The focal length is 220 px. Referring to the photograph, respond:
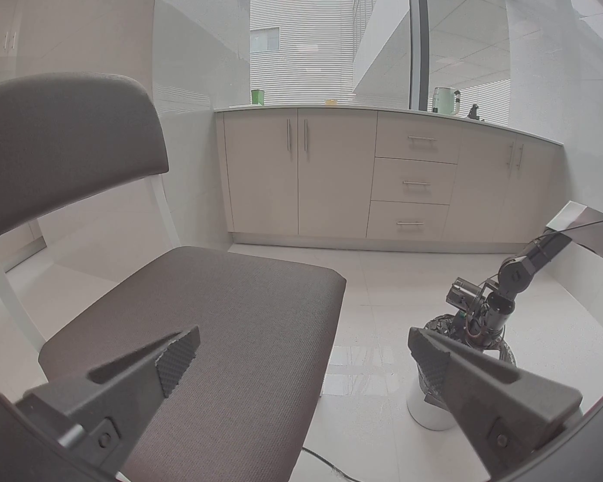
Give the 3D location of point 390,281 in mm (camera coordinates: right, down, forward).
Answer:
(434, 202, 1060)

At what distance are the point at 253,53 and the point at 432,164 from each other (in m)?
1.40

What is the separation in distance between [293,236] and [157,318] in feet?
3.36

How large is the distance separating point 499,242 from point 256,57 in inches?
80.58

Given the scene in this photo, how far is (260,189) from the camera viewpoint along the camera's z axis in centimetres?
113.2

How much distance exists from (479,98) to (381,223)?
4.001 feet

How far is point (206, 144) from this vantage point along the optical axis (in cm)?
91.6

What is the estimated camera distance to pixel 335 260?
122.5 cm

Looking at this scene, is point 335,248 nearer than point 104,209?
No

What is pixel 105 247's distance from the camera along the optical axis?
86.5 cm

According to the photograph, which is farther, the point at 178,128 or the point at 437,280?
the point at 437,280

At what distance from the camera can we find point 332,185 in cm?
108.6

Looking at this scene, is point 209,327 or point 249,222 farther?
point 249,222

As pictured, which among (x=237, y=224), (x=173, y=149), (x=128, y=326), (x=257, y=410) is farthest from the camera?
(x=237, y=224)

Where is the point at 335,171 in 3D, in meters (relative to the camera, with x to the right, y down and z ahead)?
(0.164, -0.338, 1.049)

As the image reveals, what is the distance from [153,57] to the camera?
473 millimetres

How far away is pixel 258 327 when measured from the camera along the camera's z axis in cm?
27.2

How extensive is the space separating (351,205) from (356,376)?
78.1 centimetres

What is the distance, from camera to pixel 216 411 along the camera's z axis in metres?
0.18

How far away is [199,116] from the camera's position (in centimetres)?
81.0

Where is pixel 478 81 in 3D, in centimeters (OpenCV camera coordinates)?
(126.2, -109.2, 107.0)

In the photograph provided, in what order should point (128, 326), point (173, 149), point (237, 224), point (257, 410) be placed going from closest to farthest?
1. point (257, 410)
2. point (128, 326)
3. point (173, 149)
4. point (237, 224)

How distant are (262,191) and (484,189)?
1209 millimetres
